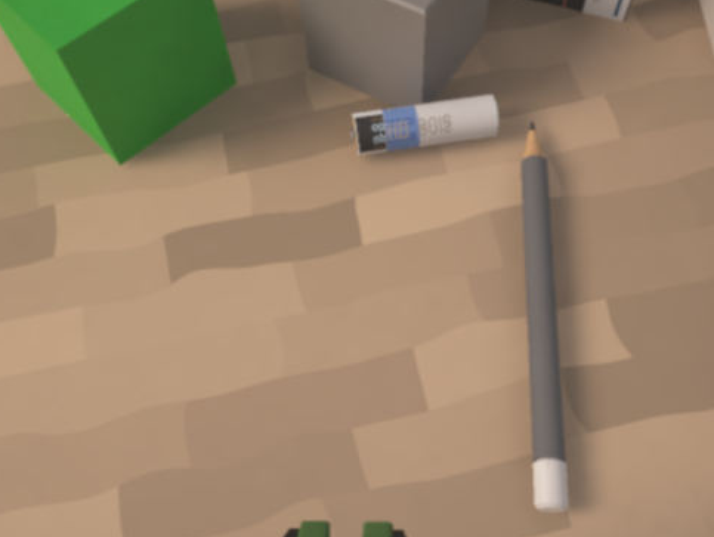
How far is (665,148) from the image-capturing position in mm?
255

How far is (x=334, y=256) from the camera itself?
240mm

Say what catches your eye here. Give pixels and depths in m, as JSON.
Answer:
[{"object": "battery", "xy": [425, 125], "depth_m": 0.249}, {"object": "cube", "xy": [392, 17], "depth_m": 0.233}, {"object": "block", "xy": [111, 34], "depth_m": 0.225}, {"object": "pen", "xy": [543, 333], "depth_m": 0.213}]

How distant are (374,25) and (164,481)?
0.516 feet

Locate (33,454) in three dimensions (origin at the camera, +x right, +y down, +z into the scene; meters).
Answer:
(-0.095, 0.055, 0.212)

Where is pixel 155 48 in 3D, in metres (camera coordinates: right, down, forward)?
(-0.065, -0.072, 0.241)

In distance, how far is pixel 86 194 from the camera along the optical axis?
257 millimetres

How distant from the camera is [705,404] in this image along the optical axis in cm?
20.8

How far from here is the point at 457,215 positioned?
0.804 feet

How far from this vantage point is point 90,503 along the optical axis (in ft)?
0.669

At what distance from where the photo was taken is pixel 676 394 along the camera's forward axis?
210 mm

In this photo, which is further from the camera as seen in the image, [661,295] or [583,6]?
[583,6]

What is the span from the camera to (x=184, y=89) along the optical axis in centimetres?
26.1

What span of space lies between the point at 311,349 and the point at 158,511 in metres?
0.064

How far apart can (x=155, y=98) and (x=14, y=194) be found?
61 mm

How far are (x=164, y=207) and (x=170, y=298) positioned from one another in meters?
0.036
